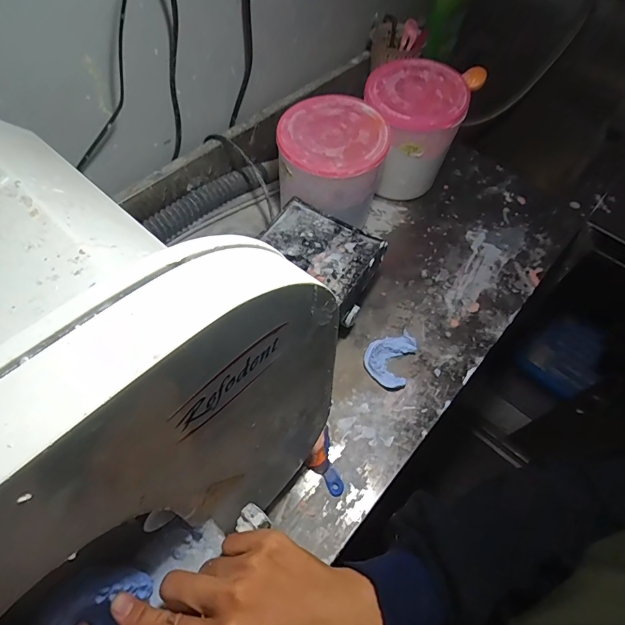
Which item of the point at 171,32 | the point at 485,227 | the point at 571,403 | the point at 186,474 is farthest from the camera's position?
the point at 571,403

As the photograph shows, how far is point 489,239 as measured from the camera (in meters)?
0.70

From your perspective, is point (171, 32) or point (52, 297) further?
point (171, 32)

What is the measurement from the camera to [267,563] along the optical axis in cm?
25.1

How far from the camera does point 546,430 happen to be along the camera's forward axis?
1.17m

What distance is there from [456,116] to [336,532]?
586mm

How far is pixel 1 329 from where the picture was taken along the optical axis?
0.19m

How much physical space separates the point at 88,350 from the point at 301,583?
0.642 feet

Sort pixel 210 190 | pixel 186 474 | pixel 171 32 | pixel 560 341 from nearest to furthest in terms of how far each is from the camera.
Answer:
pixel 186 474
pixel 171 32
pixel 210 190
pixel 560 341

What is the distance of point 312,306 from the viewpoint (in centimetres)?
22.7

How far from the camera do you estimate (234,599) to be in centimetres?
23.1

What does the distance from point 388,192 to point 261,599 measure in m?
0.63

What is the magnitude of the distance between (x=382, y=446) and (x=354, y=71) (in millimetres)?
717

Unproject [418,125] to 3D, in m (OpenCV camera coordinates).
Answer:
(0.156, -0.275, 0.603)

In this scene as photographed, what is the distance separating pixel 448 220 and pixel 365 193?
19.0 cm

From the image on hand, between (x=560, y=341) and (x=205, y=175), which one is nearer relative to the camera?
(x=205, y=175)

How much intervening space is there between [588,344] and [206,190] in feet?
3.83

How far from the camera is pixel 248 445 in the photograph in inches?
11.10

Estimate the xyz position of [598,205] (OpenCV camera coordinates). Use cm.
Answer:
(52.1, -19.6, 74.8)

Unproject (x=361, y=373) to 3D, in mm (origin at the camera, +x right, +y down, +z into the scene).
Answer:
(67, 83, 560)

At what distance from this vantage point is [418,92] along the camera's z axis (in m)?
0.62

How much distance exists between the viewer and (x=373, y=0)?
0.71 meters

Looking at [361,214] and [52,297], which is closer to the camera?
[52,297]
